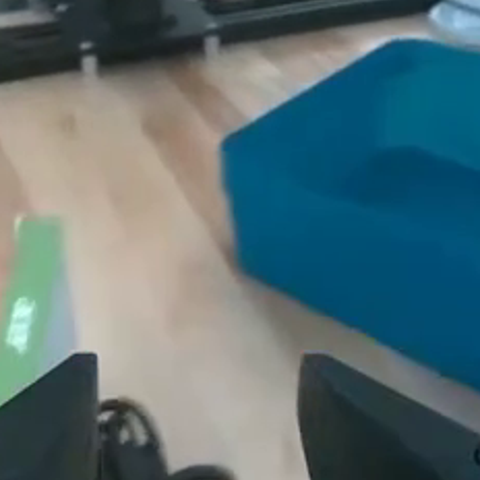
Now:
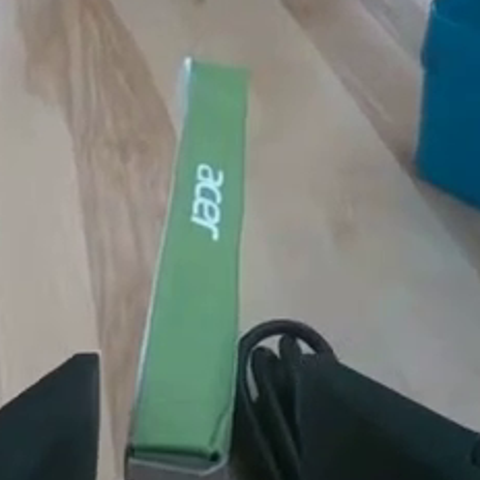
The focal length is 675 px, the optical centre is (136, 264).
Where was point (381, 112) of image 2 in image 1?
[214, 218]
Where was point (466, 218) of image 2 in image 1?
[272, 301]
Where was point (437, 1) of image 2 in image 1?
[226, 141]
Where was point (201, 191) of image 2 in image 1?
[16, 318]
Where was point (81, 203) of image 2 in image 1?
out of view
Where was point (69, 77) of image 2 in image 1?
out of view
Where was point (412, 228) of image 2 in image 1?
[231, 313]
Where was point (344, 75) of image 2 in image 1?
[187, 187]
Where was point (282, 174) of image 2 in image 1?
[132, 277]
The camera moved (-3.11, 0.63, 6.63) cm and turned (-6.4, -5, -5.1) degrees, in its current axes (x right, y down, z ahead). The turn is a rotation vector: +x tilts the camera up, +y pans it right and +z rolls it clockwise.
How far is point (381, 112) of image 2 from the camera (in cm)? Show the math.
Match in image 1: (214, 218)
Lens distortion: small
Without the rotation = (214, 218) rotated by (6.4, 5, 5.1) degrees = (283, 150)
Disparity in x = 283 - 381 = -98 px
Pixels from centre = 283 - 136 = 147 px
Depth = (focal length * move right - pixels from centre * move ahead) / disparity = (675 * (-3.11) - 147 * 6.63) / (-98) = (-2099.25 - 974.61) / (-98) = -3073.86 / (-98) = 31.4 cm
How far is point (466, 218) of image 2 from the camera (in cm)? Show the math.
Match in image 1: (272, 301)
Lens distortion: small
Without the rotation = (272, 301) rotated by (6.4, 5, 5.1) degrees = (334, 240)
Disparity in x = 334 - 466 = -132 px
Pixels from centre = 334 - 136 = 198 px
Depth = (focal length * move right - pixels from centre * move ahead) / disparity = (675 * (-3.11) - 198 * 6.63) / (-132) = (-2099.25 - 1312.74) / (-132) = -3411.99 / (-132) = 25.8 cm
